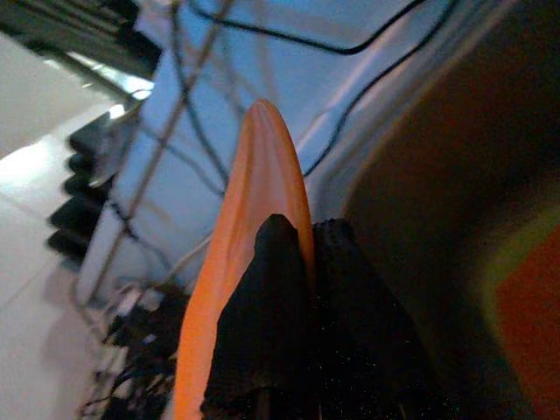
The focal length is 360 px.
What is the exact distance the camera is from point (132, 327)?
64.6 centimetres

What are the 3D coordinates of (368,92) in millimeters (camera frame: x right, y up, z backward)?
(103, 130, -404)

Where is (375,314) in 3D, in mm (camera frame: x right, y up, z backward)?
(17, -20, -62)

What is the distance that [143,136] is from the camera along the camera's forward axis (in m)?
0.487

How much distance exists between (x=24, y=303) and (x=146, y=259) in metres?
0.320

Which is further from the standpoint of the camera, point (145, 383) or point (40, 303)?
point (40, 303)

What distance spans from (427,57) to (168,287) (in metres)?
0.608

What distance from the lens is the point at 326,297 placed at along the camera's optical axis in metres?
0.069

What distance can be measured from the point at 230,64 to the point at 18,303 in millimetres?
706

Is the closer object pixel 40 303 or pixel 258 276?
pixel 258 276

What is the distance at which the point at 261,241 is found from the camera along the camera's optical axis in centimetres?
8.0

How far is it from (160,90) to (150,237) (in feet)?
0.947

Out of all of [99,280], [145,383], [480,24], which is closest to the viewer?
[480,24]

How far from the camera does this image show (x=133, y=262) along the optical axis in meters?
0.685

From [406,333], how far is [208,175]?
0.470 m

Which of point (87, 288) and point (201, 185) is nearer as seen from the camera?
point (201, 185)

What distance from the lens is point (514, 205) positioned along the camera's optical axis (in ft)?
1.107

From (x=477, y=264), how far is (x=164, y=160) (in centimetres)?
41.8

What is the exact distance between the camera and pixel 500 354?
0.292 meters

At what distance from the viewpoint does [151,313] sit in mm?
656

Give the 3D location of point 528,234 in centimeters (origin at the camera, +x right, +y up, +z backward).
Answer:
(23.6, -2.8, -32.9)

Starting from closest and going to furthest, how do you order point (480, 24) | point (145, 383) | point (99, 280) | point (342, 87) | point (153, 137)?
point (480, 24) → point (342, 87) → point (153, 137) → point (145, 383) → point (99, 280)

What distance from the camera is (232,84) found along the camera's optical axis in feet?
1.405
